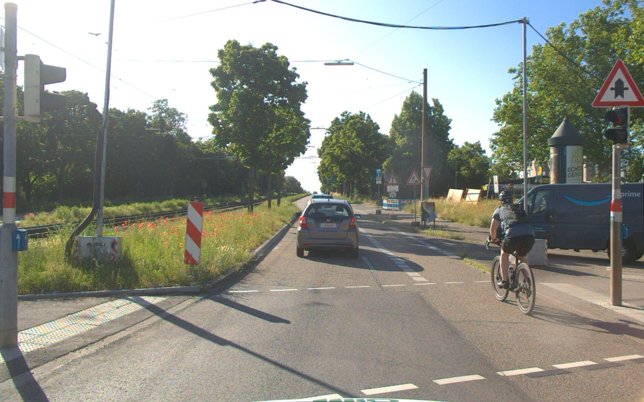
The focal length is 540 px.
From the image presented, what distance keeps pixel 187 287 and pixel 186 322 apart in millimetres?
1944

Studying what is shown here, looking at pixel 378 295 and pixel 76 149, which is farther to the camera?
pixel 76 149

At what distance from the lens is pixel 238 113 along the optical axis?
2593 cm

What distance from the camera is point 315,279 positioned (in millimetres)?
10598

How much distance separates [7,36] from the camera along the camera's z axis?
5.34 m

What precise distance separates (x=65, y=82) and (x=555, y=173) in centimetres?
2485

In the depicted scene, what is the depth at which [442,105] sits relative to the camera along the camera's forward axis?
6637cm

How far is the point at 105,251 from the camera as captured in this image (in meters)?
9.43

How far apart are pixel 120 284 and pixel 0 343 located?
2.97 m

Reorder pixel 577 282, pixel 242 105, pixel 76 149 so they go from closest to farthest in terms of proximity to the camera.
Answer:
pixel 577 282
pixel 242 105
pixel 76 149

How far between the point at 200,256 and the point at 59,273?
214cm

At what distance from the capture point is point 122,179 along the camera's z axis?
6794 centimetres

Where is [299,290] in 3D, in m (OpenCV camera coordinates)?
(-0.48, 1.52, 9.37)

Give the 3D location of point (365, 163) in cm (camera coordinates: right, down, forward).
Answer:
(520, -438, 7297)

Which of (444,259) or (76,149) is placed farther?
(76,149)

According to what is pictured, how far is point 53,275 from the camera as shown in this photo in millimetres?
8260

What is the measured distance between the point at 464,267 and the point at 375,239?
767 cm

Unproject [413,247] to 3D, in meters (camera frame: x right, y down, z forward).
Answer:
(2.89, 1.60, 18.21)

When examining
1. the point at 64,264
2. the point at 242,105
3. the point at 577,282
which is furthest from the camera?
the point at 242,105

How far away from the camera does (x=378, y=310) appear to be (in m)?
7.76

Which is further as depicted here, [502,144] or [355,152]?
[355,152]

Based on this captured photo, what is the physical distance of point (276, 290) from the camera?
364 inches

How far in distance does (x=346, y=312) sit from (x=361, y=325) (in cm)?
76
